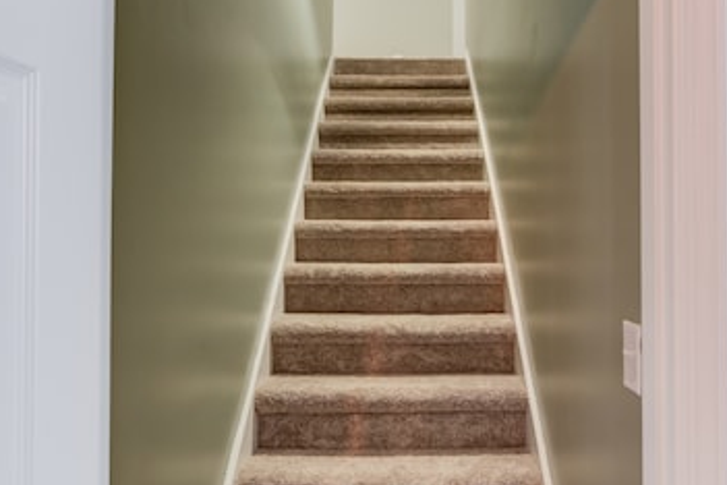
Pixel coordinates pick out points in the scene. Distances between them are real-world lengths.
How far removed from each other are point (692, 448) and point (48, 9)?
2.86ft

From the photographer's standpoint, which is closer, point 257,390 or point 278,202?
point 257,390

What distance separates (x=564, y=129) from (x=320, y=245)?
1444 mm

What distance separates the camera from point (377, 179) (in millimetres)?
3229

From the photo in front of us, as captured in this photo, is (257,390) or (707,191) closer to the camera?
(707,191)

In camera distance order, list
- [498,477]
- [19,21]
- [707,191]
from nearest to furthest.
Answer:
[19,21]
[707,191]
[498,477]

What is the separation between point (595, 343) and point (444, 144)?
234 centimetres

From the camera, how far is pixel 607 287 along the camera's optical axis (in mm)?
1168

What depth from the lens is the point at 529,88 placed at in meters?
2.07

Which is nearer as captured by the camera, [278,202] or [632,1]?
[632,1]

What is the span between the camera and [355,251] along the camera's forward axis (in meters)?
2.79

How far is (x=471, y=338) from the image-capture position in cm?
229

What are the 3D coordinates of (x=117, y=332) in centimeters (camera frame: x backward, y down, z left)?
(-109, 15, 40)

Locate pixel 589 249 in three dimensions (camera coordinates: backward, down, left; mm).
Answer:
(-1316, 14, -465)

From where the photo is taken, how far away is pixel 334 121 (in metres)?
3.62

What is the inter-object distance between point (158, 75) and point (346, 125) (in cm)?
228

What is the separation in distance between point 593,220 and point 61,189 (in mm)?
971

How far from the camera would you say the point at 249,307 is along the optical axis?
209 centimetres

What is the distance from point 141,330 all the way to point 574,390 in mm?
934

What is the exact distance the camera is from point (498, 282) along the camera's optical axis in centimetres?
253

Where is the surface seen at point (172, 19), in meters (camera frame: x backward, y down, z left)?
(-1.36, -0.46, 0.39)

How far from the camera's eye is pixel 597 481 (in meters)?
1.27

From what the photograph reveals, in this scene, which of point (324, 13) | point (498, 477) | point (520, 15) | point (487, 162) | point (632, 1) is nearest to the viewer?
point (632, 1)
